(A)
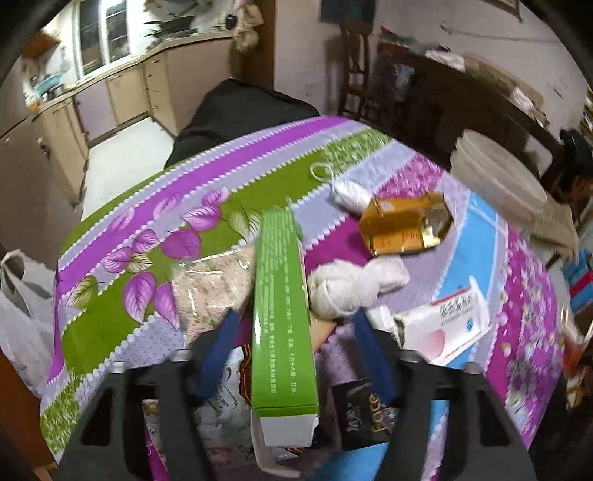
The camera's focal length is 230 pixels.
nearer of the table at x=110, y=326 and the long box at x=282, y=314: long box
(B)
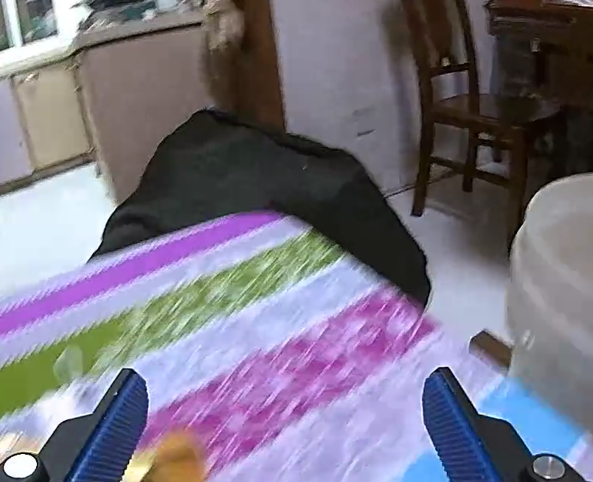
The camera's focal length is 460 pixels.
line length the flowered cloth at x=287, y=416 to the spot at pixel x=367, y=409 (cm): 4
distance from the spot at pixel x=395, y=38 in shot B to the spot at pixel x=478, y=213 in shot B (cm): 72
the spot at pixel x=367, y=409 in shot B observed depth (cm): 23
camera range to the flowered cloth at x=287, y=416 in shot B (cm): 23
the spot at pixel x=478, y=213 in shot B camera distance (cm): 156
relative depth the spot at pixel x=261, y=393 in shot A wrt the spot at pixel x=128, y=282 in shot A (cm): -10
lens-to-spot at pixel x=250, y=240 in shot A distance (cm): 22
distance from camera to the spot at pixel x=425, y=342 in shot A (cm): 13
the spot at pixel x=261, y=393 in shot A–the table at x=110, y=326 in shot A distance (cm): 17
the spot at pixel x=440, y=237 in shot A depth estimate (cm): 20
